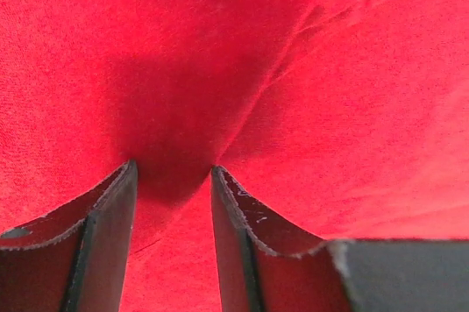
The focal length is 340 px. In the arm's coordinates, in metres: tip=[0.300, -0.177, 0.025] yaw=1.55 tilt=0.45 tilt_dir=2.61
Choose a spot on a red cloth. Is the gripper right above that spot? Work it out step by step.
Red cloth: at (290, 53)
Where the gripper would land: (168, 156)
Gap right in the image ≈ 0.053 m
Gap up in the image ≈ 0.046 m
Image right, in the arm's axes = (cos(yaw), sin(yaw)) = (cos(1.55), sin(1.55)) = (0.021, 1.000)
Image up, in the arm's axes = (-sin(yaw), cos(yaw)) = (-1.000, 0.021)
Move = gap right × image right + gap up × image up = 0.053 × (0.021, 1.000) + 0.046 × (-1.000, 0.021) = (-0.045, 0.054) m
New position = tip + move = (0.300, -0.177) + (-0.045, 0.054) = (0.255, -0.123) m
Length of the move = √((-0.045)² + 0.054²) = 0.070 m
Lined up (within 0.02 m)? 0.070 ≥ 0.02, so no
